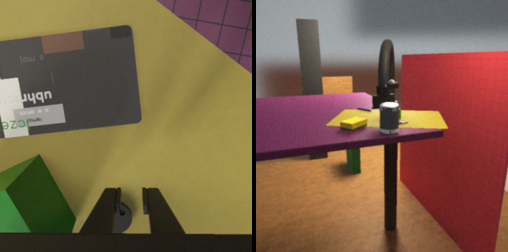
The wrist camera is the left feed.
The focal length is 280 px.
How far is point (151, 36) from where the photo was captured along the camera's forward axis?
0.150 meters

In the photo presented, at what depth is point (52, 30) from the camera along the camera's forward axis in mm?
150

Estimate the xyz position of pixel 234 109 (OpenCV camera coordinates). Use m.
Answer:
(0.061, -0.009, 0.158)

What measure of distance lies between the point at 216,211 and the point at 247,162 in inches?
1.41

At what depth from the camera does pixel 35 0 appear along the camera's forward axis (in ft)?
0.480

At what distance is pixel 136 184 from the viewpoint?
169 millimetres

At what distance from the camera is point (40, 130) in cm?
16.2

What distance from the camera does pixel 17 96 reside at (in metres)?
0.157

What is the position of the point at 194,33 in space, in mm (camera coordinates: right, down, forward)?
(36, -50, 149)

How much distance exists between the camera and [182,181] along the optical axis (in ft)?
0.553

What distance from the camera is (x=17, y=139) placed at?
164 mm

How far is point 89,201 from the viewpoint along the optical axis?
172mm

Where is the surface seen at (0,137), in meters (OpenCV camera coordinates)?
(-0.073, 0.007, 0.163)
